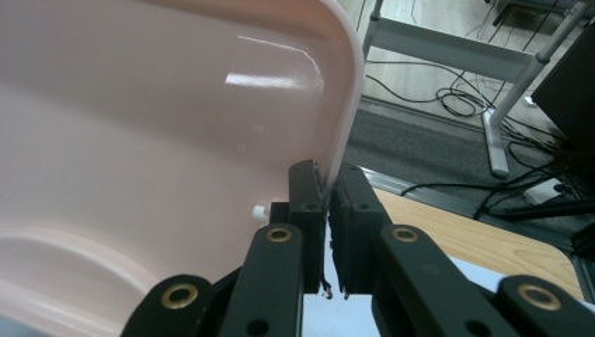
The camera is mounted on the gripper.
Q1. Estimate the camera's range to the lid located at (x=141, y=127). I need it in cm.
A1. 14.7 centimeters

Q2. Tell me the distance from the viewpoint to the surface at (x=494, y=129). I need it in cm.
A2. 151.2 centimeters

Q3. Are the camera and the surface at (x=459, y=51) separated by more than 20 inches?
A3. yes

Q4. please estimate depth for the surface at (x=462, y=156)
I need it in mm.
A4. 1403 millimeters

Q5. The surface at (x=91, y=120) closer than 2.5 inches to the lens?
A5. no

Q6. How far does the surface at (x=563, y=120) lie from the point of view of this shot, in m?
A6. 1.425 meters

